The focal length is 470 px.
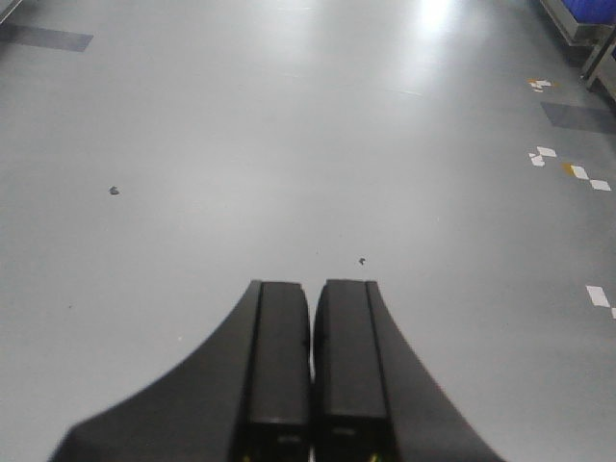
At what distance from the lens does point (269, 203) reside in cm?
146.9

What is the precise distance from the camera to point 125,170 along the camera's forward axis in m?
1.491

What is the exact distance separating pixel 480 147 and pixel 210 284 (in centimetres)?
115.9

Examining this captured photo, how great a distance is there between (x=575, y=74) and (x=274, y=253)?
1845mm

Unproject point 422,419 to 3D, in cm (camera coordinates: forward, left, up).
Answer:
(7.9, -2.0, -3.4)

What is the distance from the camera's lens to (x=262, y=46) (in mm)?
2107

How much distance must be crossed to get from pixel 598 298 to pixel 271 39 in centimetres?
162.0

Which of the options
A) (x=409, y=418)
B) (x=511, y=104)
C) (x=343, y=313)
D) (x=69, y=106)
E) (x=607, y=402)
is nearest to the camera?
(x=409, y=418)

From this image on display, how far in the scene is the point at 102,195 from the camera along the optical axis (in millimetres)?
1411

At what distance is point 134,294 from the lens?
47.50 inches

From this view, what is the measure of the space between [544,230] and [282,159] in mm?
884

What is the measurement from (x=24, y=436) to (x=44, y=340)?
21.2cm

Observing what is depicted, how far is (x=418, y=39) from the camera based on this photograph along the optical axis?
2335mm

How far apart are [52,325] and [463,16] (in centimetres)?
244.4

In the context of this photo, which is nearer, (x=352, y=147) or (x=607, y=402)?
(x=607, y=402)

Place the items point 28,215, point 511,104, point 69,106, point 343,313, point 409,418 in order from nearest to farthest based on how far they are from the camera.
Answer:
point 409,418
point 343,313
point 28,215
point 69,106
point 511,104

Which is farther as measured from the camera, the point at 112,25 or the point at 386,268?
the point at 112,25

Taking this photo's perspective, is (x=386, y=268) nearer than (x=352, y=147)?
Yes

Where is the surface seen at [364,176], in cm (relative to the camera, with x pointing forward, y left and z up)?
(160.9, -22.5, 11.4)

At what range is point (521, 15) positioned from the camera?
8.741 feet

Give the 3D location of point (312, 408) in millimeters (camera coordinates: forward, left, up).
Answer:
(89, -3, -37)

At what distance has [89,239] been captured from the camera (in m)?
1.303

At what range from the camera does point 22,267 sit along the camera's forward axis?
1224 mm
